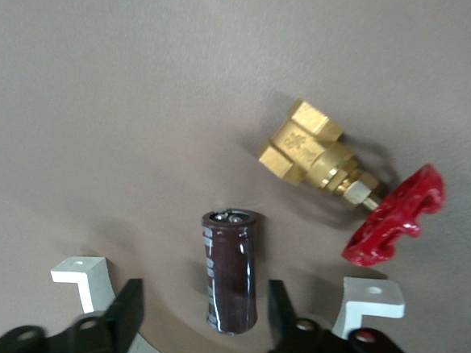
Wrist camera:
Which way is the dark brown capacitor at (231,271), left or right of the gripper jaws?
Right, judging by the image.
